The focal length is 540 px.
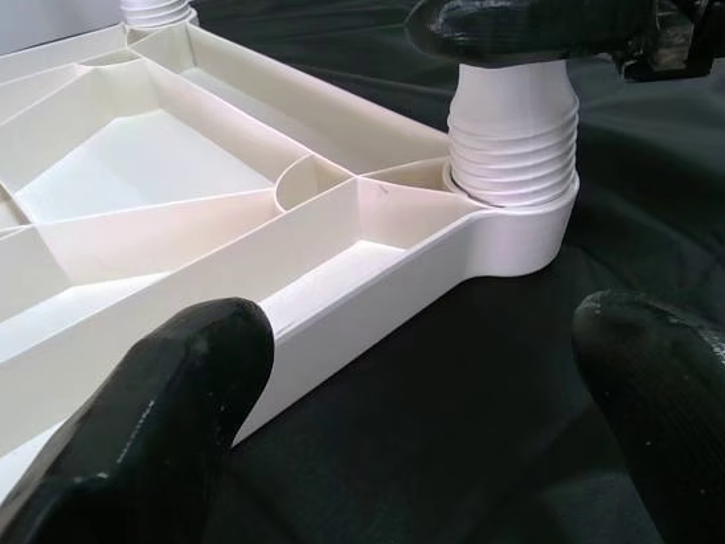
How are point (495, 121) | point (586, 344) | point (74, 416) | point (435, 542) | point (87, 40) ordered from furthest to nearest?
1. point (87, 40)
2. point (495, 121)
3. point (435, 542)
4. point (586, 344)
5. point (74, 416)

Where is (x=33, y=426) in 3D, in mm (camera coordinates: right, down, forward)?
(-93, 44, 152)

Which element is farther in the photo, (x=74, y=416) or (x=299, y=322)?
(x=299, y=322)

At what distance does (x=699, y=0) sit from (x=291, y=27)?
13.34 inches

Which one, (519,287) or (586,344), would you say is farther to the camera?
(519,287)

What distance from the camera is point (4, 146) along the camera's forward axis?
0.269 meters

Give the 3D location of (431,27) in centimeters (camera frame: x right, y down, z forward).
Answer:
(1.8, -6.2, 13.6)

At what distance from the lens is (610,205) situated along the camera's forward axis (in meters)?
0.224

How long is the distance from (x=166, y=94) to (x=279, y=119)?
7.1cm

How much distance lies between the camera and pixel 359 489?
14.0 centimetres

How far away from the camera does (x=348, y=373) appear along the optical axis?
0.169 m

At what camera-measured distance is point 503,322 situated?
0.178 m

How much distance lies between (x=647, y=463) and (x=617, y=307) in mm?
25

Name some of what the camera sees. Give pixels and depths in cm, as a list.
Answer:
- corner socket [511,220]: 18.0 cm

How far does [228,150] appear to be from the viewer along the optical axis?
277mm

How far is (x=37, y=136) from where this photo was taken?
0.283 metres

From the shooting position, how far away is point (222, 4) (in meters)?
0.500

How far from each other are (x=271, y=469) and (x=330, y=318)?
0.044 metres
